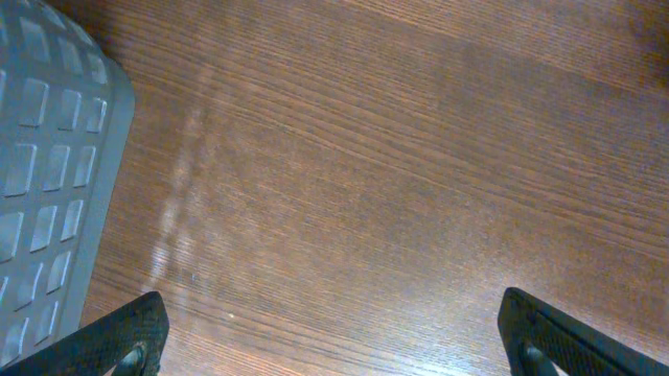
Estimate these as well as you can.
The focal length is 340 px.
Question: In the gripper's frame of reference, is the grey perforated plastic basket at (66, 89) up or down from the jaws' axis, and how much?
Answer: 4.0 centimetres up

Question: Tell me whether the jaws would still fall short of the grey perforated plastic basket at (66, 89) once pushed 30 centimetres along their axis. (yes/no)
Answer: No

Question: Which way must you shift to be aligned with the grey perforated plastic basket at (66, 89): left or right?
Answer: Left

